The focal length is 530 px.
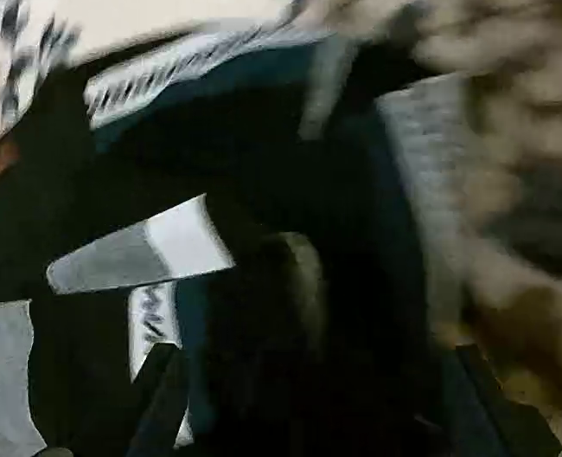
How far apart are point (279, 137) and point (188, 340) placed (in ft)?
0.290

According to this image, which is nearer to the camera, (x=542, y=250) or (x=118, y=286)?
(x=542, y=250)

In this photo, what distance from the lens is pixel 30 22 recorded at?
0.980 feet

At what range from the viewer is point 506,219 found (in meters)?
0.176

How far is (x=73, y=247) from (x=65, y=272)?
14 millimetres

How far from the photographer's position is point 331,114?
195 mm

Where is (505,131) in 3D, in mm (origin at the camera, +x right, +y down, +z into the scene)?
(82, -35, 179)

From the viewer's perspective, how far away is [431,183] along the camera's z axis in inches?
7.11

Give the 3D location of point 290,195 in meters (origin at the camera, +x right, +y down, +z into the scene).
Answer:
(0.004, -0.012, 0.198)

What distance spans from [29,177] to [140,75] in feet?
0.303

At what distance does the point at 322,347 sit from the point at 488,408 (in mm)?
104

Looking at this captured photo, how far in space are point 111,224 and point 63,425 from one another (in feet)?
0.356

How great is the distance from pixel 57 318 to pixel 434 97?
8.18 inches

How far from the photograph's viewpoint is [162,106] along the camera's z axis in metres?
0.231

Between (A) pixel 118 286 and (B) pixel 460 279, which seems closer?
(B) pixel 460 279

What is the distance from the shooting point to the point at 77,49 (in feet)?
0.884

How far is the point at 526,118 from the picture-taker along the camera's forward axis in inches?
6.94

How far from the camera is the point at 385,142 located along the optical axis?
0.186 m

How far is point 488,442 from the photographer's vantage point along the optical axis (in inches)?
3.10

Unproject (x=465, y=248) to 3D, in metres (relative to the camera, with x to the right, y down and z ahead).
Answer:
(0.066, 0.007, 0.180)
